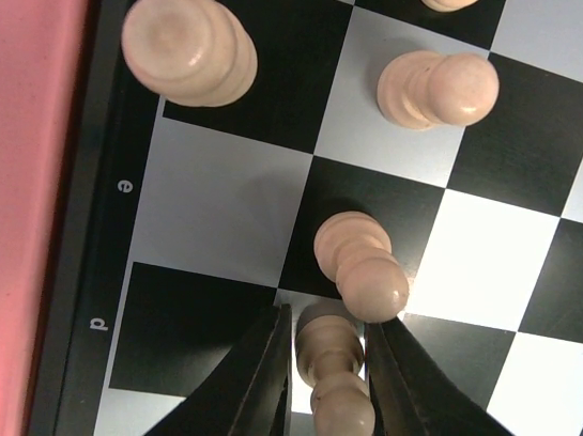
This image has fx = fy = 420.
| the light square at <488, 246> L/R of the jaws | right |
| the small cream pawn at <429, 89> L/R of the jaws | right |
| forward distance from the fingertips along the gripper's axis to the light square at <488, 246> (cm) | 1.3 |
